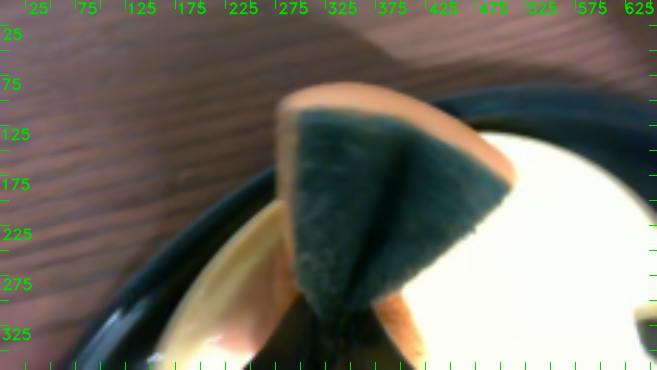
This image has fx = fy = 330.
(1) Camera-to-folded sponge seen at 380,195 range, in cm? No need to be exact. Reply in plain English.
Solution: The camera's distance to the folded sponge seen at 380,195 comes out to 9 cm.
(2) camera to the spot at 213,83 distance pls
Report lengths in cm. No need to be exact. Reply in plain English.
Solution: The spot at 213,83 sits 11 cm from the camera.
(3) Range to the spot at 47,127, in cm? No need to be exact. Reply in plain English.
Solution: The z-distance from the camera to the spot at 47,127 is 10 cm.
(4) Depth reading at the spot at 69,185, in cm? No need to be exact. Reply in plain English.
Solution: The spot at 69,185 has a depth from the camera of 10 cm.
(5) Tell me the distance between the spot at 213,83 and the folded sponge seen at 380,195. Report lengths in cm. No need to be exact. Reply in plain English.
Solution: Measured in 3D, the distance from the spot at 213,83 to the folded sponge seen at 380,195 is 7 cm.
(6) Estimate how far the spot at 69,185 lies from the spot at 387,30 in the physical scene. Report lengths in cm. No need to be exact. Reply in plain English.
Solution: The distance from the spot at 387,30 to the spot at 69,185 is 12 cm.
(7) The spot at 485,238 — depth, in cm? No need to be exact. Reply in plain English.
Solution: Measured from the camera, the spot at 485,238 is 12 cm away.
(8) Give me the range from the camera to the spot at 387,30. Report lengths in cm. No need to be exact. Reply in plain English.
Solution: From the lens, the spot at 387,30 is about 12 cm away.
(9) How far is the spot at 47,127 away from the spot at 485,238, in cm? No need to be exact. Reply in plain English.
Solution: The distance of the spot at 47,127 from the spot at 485,238 is about 15 cm.
